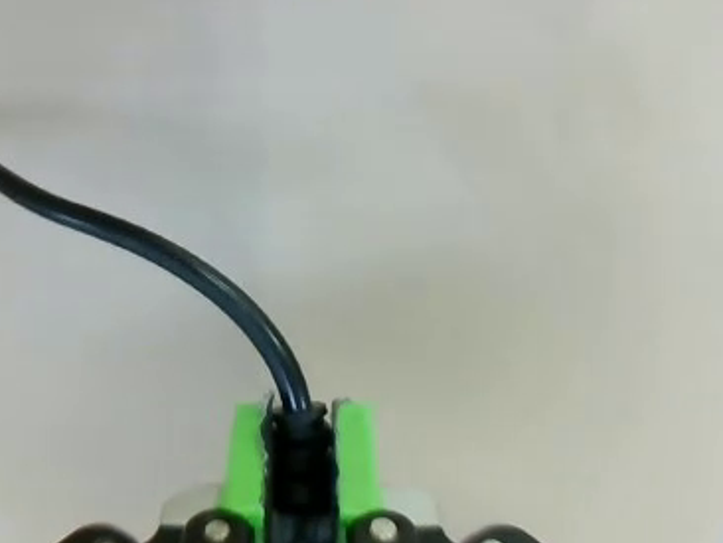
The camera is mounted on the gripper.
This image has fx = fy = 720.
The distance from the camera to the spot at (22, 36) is 29.9 cm.
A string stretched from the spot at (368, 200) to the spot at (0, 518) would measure 25.6 cm.
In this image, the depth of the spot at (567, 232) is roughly 33.3 cm.
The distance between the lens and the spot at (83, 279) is 32.0 cm.
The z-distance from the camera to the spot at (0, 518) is 33.6 cm.
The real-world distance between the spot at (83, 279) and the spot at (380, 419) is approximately 15.6 cm.
